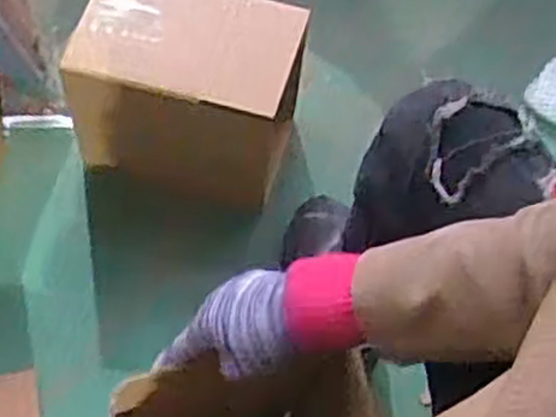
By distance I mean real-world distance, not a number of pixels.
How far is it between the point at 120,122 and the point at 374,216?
428 mm

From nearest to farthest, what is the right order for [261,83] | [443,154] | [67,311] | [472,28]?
1. [443,154]
2. [261,83]
3. [67,311]
4. [472,28]

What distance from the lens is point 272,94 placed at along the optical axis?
3.039 feet

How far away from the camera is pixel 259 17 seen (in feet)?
3.138

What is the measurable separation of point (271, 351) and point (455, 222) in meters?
0.153

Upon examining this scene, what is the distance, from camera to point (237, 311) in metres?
0.630

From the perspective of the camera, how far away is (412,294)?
54.4 cm

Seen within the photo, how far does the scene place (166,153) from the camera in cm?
107.9

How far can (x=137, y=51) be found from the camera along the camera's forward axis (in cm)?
94.6

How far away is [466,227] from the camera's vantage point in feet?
1.828

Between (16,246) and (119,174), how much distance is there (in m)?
0.152

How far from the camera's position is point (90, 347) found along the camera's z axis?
1.026 m

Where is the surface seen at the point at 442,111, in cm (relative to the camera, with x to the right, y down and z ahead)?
(11.4, -6.7, 62.7)

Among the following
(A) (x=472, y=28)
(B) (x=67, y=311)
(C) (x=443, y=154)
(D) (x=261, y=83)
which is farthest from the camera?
(A) (x=472, y=28)

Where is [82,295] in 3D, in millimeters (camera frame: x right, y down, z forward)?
(-236, 105, 1059)

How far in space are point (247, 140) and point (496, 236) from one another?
1.942 ft

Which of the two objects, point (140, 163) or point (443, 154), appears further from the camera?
point (140, 163)

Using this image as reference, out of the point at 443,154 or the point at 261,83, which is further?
the point at 261,83

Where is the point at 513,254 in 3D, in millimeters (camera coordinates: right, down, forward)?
(137, 27, 520)

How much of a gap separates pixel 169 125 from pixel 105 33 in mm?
147

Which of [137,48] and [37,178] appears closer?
[137,48]

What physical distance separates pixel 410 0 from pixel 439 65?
0.138 m

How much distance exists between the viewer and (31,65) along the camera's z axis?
1081 mm
